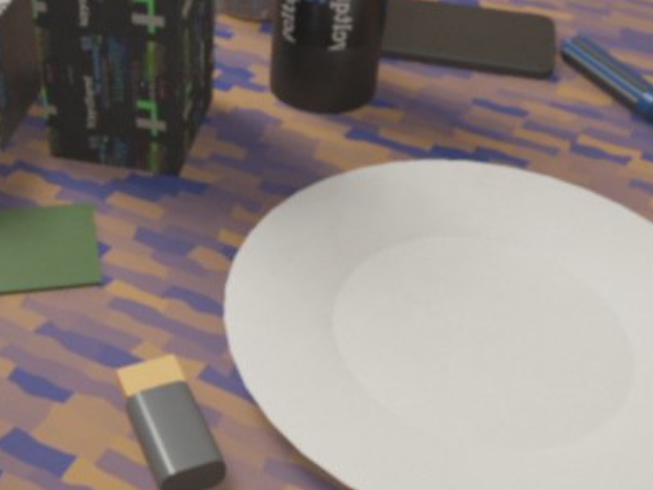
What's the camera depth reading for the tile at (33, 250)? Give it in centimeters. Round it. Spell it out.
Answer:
forty-three centimetres
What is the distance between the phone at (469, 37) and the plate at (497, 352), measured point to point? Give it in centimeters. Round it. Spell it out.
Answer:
twenty-five centimetres
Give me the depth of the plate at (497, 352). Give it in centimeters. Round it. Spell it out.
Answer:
forty-one centimetres
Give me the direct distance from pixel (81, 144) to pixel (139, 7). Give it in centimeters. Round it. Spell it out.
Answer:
nine centimetres
